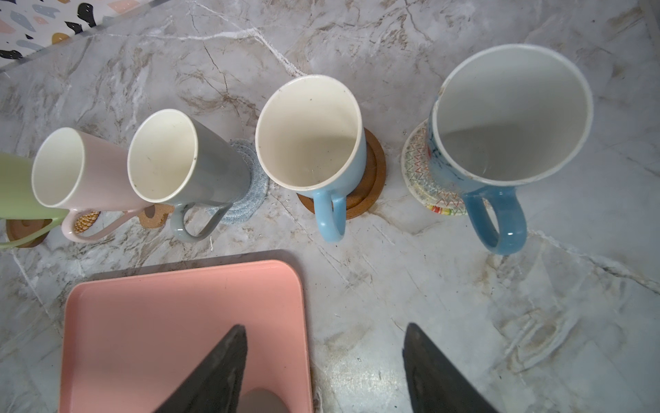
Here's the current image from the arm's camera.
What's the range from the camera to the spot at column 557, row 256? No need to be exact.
About 21 centimeters
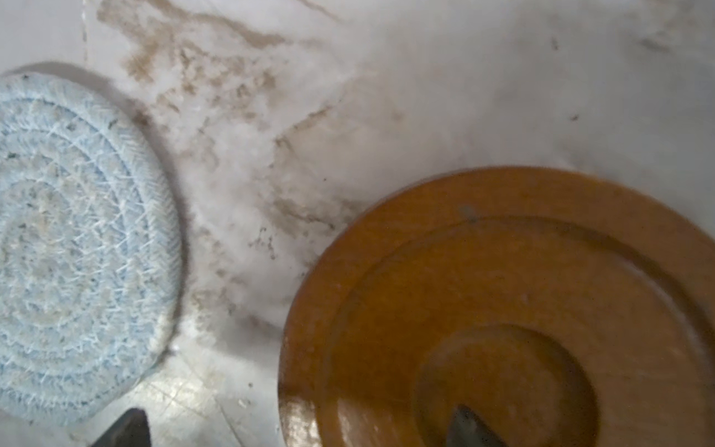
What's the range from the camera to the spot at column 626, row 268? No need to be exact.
About 9 centimeters
